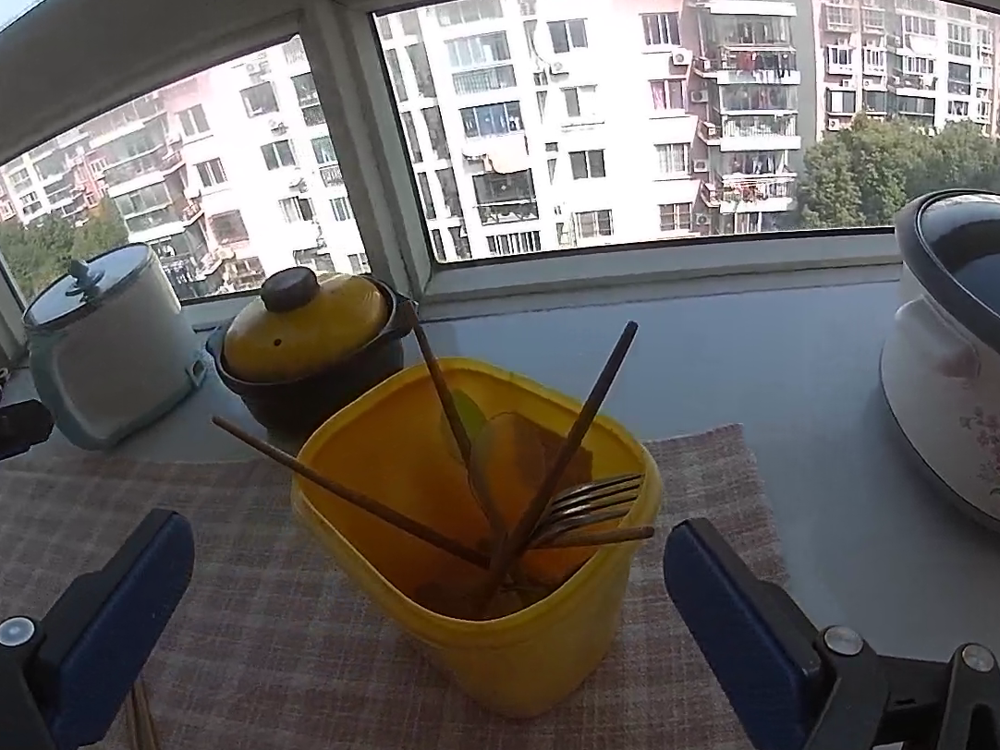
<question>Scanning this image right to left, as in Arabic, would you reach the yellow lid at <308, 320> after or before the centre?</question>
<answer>after</answer>
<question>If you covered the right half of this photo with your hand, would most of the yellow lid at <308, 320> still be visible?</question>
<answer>yes</answer>
